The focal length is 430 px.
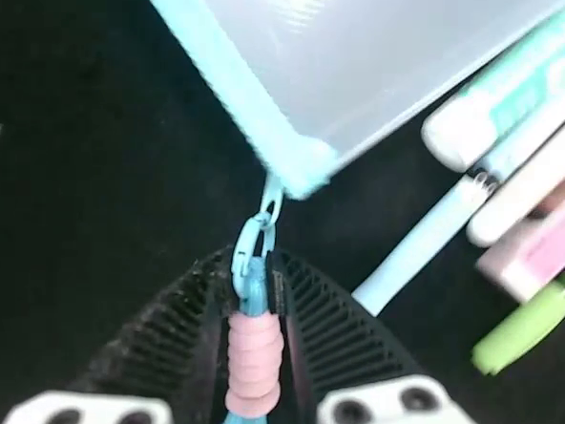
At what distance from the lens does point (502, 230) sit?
0.482 feet

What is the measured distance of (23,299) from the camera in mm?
144

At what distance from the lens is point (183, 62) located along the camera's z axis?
5.33 inches

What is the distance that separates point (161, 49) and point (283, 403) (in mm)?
129

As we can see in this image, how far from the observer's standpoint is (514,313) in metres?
0.159

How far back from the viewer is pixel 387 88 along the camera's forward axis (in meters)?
0.144

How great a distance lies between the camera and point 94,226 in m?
0.142

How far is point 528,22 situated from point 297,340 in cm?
13.0

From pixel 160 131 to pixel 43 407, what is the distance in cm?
8.7

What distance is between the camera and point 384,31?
0.140 metres

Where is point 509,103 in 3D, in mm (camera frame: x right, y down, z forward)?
(72, -34, 137)

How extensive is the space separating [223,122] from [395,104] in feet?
0.190

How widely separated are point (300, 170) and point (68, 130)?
7.3 cm

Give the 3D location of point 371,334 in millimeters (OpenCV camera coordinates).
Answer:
(20, 27, 97)

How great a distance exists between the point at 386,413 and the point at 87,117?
11.7 cm

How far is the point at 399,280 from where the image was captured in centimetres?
14.8

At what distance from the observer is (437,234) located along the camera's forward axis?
5.81 inches

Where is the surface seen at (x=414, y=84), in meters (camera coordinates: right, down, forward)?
(0.044, -0.043, 0.145)
